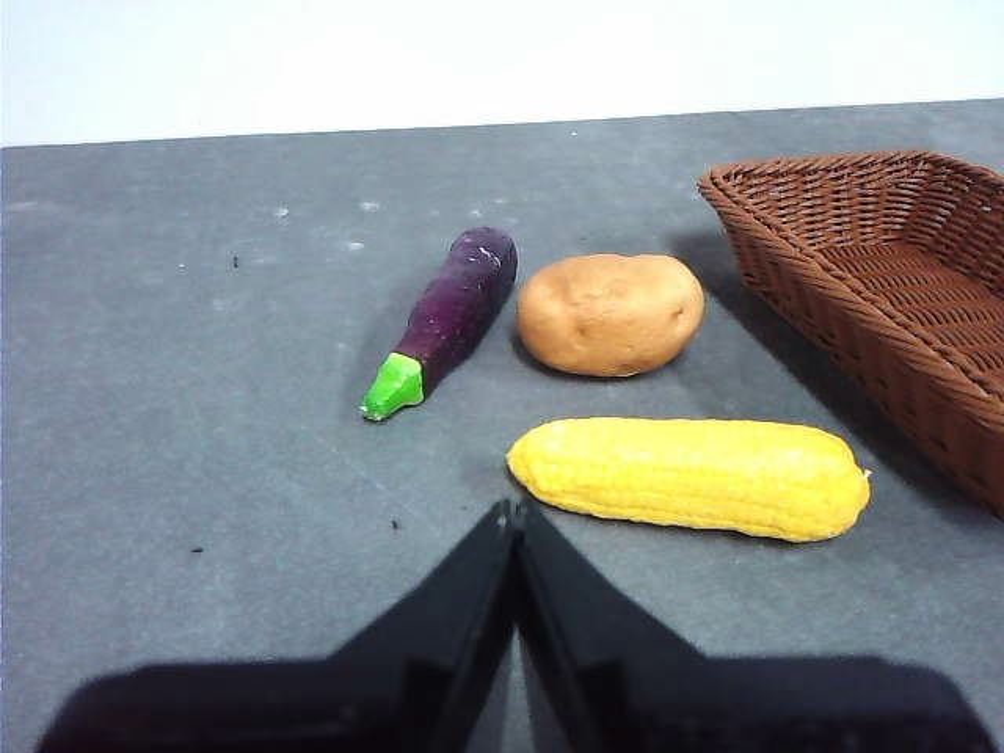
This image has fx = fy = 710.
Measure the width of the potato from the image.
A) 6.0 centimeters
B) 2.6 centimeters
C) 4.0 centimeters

A

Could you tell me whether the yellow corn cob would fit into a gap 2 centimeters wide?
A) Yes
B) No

B

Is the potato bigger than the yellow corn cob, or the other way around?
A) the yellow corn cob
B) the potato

A

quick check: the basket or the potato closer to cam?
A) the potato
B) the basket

A

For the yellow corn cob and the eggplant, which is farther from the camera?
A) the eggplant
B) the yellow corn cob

A

